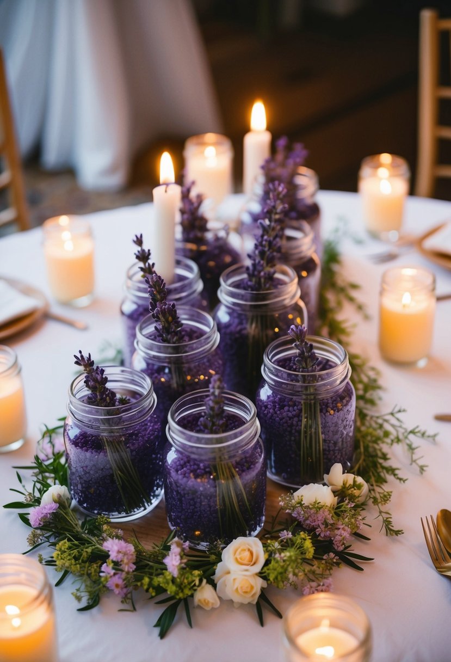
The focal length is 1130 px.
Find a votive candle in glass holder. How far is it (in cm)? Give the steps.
Location: (407, 314)
Edge pixels: (404, 362), (408, 267)
Span in the image = sqrt((408 - 404)^2 + (362 - 267)^2) = 95 px
Physical span: about 9.5 cm
Distance = focal length * physical span / span in the image = 1130 * 9.5 / 95 = 113.0 cm
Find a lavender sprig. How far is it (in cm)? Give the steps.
Location: (163, 311)
Edge pixels: (152, 274), (174, 343)
Span in the image = sqrt((174 - 152)^2 + (343 - 274)^2) = 72 px
Physical span: about 5.8 cm
Distance = focal length * physical span / span in the image = 1130 * 5.8 / 72 = 91.0 cm
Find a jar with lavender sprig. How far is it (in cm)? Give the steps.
Location: (214, 466)
Edge pixels: (213, 378), (215, 542)
Span in the image = sqrt((215 - 213)^2 + (542 - 378)^2) = 164 px
Physical span: about 12.4 cm
Distance = focal length * physical span / span in the image = 1130 * 12.4 / 164 = 85.4 cm
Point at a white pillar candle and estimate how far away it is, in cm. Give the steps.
Location: (165, 220)
Edge pixels: (166, 152), (166, 284)
Span in the image = 284 - 152 = 132 px
Physical span: about 12.0 cm
Distance = focal length * physical span / span in the image = 1130 * 12.0 / 132 = 102.7 cm
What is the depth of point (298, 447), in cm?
91.6
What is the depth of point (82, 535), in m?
0.87
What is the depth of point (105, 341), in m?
1.17
